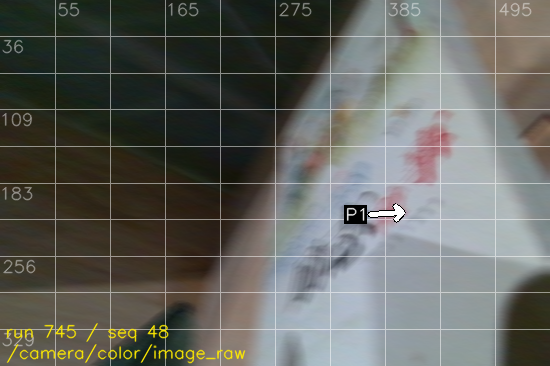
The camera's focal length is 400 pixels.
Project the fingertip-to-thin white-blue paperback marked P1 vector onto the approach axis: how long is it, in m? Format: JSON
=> {"answer_m": 0.018}
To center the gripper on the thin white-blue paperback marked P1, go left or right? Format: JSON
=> {"answer": "right"}
